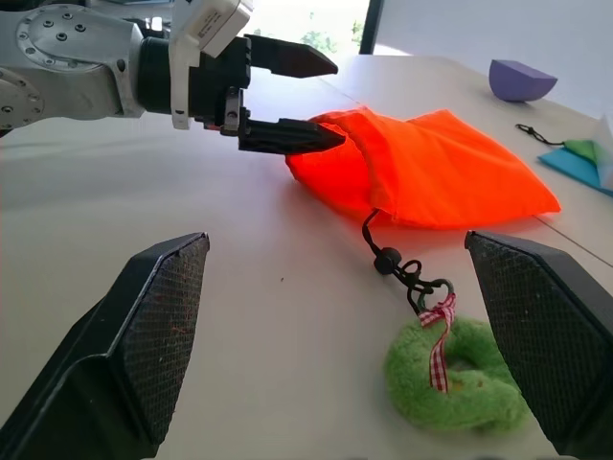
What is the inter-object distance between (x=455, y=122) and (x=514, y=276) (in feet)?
1.132

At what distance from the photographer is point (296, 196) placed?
28.7 centimetres

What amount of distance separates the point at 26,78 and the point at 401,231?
0.249m

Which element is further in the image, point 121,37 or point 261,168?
point 261,168

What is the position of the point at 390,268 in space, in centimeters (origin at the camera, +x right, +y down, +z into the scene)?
(5.2, 2.3, 22.6)

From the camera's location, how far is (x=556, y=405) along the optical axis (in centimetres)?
6.6

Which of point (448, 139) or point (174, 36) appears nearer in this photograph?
point (174, 36)

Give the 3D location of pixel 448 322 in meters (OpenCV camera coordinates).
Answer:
(0.069, 0.044, 0.180)

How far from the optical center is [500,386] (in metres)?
0.157

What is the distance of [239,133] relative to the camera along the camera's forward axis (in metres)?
0.246

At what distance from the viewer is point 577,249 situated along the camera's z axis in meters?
0.294

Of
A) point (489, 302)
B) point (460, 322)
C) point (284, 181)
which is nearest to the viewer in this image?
point (489, 302)

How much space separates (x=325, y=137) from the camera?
26.7 cm

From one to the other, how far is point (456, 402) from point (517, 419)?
0.089 ft

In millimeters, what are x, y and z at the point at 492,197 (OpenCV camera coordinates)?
(152, -25, 303)

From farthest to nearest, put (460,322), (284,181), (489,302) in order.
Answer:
1. (284,181)
2. (460,322)
3. (489,302)

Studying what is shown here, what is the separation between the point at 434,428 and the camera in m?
0.153

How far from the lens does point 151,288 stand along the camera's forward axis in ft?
0.219

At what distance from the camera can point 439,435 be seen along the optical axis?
0.506 ft

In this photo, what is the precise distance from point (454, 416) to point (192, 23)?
0.731 feet

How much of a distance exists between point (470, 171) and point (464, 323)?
0.530 feet

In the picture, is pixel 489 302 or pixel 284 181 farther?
pixel 284 181

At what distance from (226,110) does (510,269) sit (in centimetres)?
19.9
